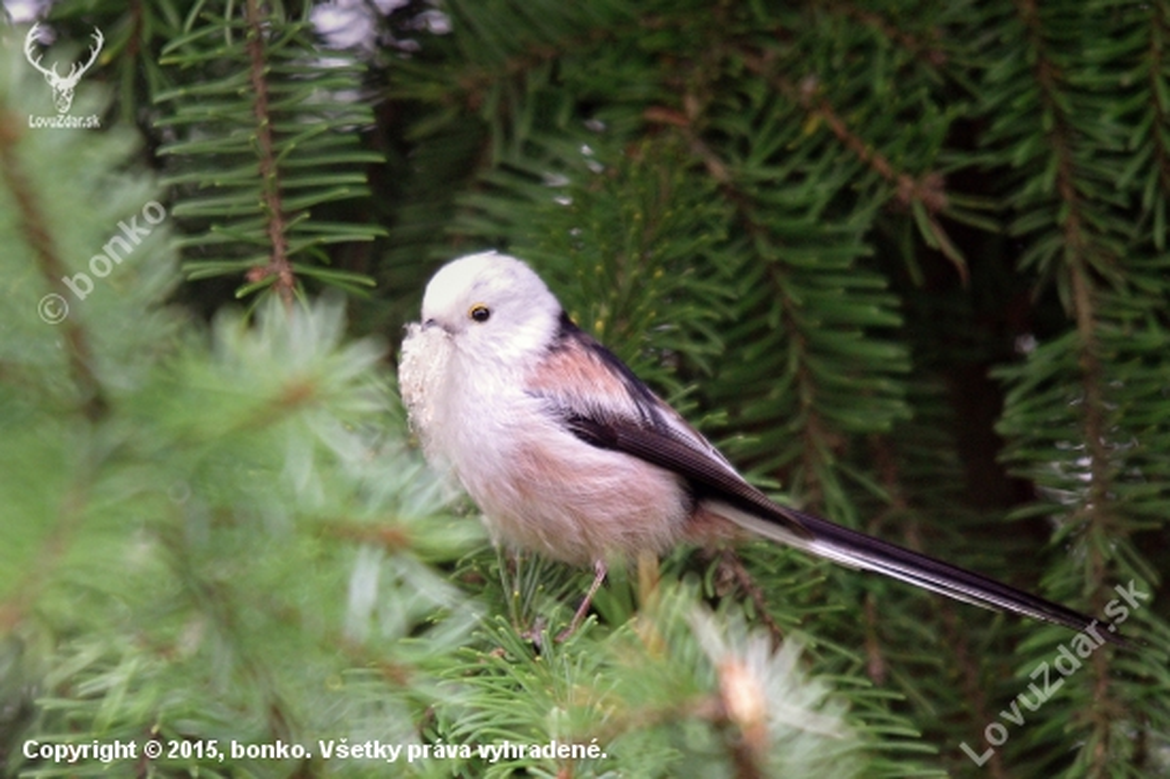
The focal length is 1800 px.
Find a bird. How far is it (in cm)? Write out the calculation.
Pixel: (605, 450)
Endpoints: (400, 354), (1122, 641)
Size in pixels = √((1122 − 400)² + (641 − 354)²) = 777 px
Real size ≈ 14.3 cm
Depth = focal length × real size / size in pixels = 1800 × 14.3 / 777 = 33.1 cm
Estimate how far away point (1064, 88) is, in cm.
31.0
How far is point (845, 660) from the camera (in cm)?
30.5
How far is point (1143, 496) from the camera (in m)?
0.30
